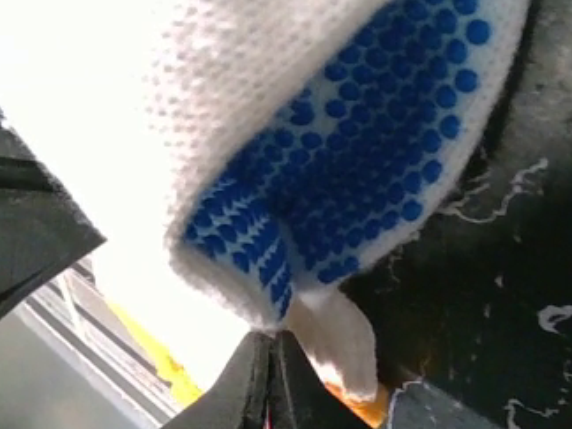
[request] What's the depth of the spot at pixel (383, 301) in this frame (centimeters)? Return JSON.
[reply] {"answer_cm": 13.7}
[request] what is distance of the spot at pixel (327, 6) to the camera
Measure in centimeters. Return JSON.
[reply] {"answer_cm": 8.3}
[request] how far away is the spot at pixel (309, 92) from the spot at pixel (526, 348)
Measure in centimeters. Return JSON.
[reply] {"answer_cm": 5.6}
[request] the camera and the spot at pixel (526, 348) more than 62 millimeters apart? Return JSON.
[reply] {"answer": true}
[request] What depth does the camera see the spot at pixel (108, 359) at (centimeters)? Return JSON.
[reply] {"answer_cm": 28.4}
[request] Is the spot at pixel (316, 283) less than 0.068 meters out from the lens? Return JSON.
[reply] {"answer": false}
